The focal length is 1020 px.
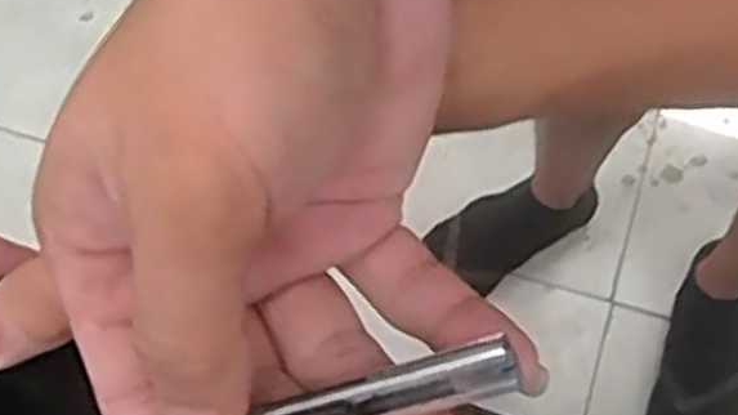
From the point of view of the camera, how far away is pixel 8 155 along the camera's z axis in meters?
1.417

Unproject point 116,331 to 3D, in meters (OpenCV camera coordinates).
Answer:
(-0.055, 0.027, 0.228)

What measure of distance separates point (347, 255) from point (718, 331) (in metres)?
1.086

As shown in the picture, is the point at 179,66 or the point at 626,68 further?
the point at 626,68

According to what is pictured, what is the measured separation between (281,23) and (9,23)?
146.6cm

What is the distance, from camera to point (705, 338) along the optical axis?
1.225 metres

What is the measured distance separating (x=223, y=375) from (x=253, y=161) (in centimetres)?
4.8

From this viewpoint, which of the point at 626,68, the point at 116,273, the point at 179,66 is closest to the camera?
the point at 179,66

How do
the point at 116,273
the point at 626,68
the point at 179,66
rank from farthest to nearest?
the point at 626,68, the point at 116,273, the point at 179,66

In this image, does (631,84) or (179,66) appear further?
(631,84)

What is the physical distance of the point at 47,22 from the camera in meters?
1.530

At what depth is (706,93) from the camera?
0.285 metres

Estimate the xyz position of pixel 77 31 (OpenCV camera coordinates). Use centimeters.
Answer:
(-43.3, -26.3, 152.4)

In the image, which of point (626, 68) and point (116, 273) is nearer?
point (116, 273)

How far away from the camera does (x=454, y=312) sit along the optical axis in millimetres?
230

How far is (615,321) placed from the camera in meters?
1.266

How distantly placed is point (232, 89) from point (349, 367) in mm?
78

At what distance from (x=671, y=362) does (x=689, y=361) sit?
0.88 inches

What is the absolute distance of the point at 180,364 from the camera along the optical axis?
0.201 meters

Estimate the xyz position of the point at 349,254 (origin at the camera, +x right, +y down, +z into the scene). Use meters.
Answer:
(-0.004, 0.011, 0.242)

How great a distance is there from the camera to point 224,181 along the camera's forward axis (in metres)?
0.186

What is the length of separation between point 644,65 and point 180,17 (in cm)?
14.5

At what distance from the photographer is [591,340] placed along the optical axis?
1.267m
